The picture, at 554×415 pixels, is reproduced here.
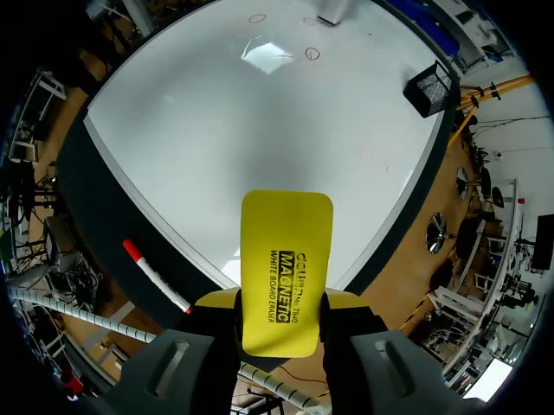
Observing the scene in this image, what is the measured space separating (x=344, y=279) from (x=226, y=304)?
207 millimetres

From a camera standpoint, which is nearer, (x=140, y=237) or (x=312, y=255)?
(x=312, y=255)

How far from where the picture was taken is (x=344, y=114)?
22.6 cm

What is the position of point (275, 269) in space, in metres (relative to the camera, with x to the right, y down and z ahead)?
(-0.003, 0.028, 0.087)

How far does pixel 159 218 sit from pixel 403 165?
37.3cm

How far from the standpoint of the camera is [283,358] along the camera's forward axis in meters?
0.25

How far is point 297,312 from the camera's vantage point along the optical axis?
86 mm

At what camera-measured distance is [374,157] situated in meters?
0.24

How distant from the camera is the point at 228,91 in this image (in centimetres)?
20.3

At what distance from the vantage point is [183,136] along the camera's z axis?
0.20m

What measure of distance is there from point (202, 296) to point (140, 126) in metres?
0.26

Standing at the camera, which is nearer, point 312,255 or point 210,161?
point 312,255

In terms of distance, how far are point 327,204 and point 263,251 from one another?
3.9 centimetres

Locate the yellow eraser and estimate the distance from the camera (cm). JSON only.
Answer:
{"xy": [286, 251], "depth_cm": 8.8}

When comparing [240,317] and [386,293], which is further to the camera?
[386,293]

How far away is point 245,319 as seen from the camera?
8.6cm

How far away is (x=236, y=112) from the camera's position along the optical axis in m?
0.21

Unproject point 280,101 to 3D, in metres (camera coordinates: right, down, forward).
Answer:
(-0.001, -0.148, 0.214)
